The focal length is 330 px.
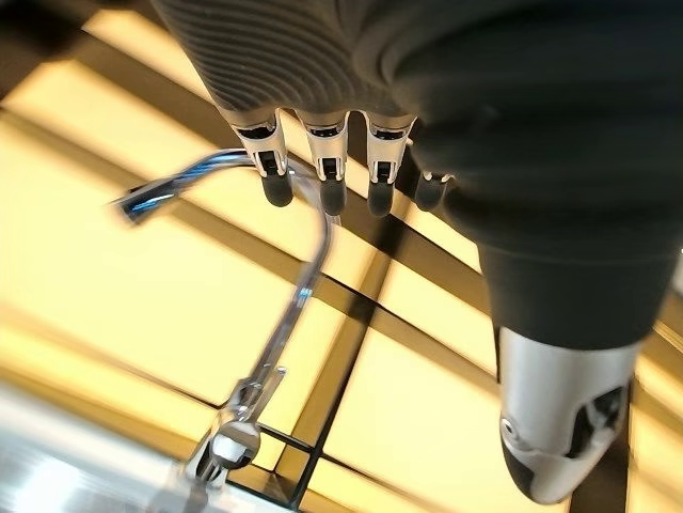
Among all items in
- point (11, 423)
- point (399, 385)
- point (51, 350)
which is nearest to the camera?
point (11, 423)

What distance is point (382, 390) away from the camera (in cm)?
52.1

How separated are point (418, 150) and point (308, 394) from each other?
1.527 feet

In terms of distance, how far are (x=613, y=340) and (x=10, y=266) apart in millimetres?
539

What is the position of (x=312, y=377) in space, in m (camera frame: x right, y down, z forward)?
(-0.051, 0.150, 0.487)

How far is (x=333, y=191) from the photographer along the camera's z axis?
7.25 inches

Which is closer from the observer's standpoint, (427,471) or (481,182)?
(481,182)

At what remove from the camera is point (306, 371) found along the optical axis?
1.596 ft

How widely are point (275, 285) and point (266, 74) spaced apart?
1.433 feet

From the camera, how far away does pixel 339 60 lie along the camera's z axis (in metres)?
0.07

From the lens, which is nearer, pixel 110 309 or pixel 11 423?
pixel 11 423

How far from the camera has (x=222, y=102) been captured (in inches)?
3.71

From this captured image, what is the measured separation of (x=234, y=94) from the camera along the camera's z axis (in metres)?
0.09

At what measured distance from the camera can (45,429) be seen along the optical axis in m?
0.27

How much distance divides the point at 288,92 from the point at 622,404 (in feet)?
0.35

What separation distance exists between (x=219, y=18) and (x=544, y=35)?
0.198 feet

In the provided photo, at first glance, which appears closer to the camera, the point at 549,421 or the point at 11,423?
the point at 549,421

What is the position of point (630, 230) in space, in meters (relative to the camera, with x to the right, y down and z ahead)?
(0.039, -0.006, 0.046)

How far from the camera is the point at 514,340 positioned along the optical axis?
2.65 inches

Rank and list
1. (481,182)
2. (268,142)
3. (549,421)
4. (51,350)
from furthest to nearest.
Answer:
(51,350)
(268,142)
(549,421)
(481,182)

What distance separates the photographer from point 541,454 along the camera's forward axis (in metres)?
0.08

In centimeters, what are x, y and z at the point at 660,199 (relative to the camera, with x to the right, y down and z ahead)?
(4.1, -1.0, 4.3)

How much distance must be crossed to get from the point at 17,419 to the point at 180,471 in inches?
5.43
